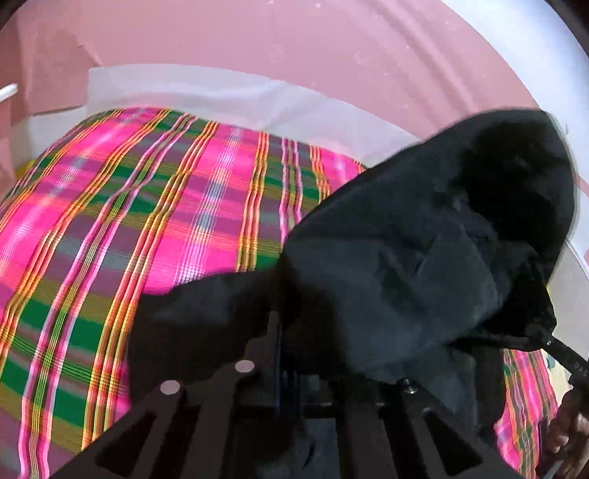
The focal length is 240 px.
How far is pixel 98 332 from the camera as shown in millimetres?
160

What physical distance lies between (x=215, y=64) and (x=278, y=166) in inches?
12.80

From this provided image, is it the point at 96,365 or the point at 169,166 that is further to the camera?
the point at 169,166

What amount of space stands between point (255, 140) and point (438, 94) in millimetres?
529

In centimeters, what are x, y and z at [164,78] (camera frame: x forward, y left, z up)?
(45.8, 33.0, 42.6)

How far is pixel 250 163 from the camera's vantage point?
45.4cm

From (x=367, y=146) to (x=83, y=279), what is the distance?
0.694 metres

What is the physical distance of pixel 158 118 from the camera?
461mm

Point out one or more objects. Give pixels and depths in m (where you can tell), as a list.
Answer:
- white sheet [230,99]: 0.526 m
- large black garment [419,244]

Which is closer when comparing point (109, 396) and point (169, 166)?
point (109, 396)

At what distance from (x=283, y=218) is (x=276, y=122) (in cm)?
33.3

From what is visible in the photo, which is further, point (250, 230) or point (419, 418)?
point (250, 230)

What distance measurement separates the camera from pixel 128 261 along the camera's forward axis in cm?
23.0

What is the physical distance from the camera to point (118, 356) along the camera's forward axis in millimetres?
157

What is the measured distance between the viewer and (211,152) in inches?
16.92

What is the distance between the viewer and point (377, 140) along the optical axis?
0.616 meters

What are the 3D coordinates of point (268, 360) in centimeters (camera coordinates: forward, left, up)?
(7.4, 0.9, -4.1)

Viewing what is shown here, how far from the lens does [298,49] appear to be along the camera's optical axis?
17.64 inches
